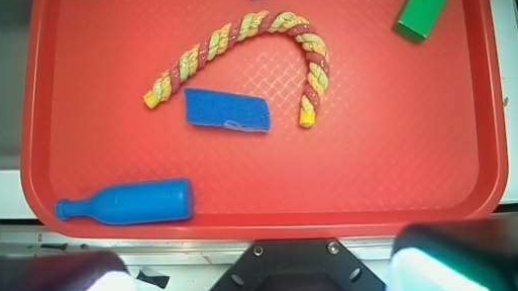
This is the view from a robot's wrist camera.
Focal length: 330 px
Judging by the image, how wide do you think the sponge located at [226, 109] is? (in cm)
2.8 centimeters

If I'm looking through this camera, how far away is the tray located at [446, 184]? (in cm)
28.2 centimeters

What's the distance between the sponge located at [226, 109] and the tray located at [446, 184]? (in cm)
19.8 centimeters

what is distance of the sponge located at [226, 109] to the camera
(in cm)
26.5 centimeters

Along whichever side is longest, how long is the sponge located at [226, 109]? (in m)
0.067 meters

